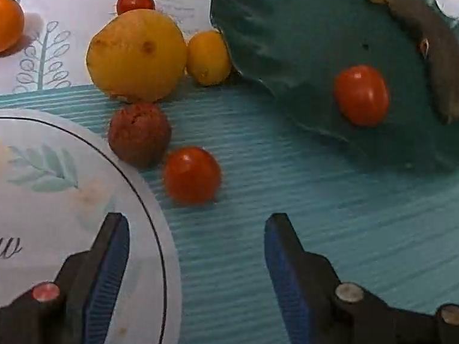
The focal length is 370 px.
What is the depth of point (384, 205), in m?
0.184
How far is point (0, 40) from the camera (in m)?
0.215
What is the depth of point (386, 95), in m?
0.194
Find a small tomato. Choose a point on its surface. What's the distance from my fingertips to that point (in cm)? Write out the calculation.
Where the fingertips would meet: pixel (198, 227), depth: about 12.9 cm
Small tomato: pixel (193, 174), depth: about 16.2 cm
Ahead = object depth - fingertip depth = 16.2 - 12.9 = 3.3 cm
Right of the fingertips: about -0.2 cm
Down from the fingertips: about -1.5 cm
Straight-line distance = sqrt(ahead^2 + right^2 + down^2) = sqrt(3.3^2 + (-0.2)^2 + (-1.5)^2) = 3.6 cm
